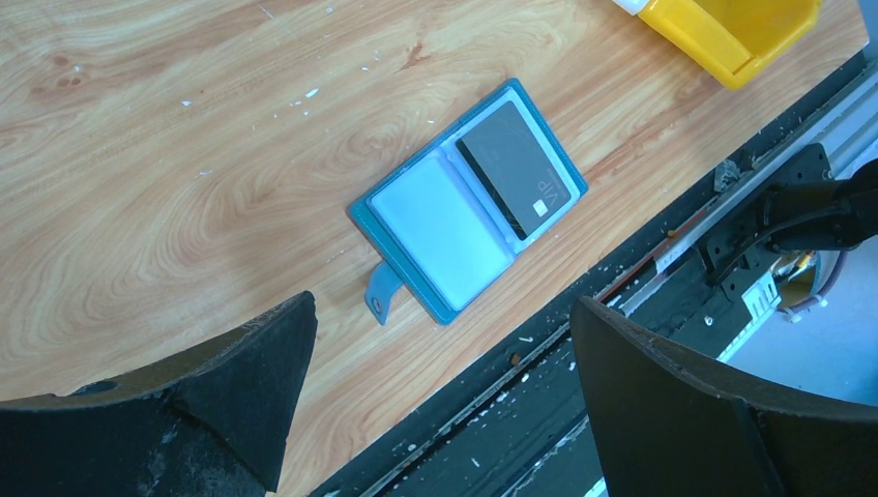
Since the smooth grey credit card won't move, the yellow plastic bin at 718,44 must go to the left in the image to meet it.
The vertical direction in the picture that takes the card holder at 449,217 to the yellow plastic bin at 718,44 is up.
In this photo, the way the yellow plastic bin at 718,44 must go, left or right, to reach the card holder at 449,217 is left.
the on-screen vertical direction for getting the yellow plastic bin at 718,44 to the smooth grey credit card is down
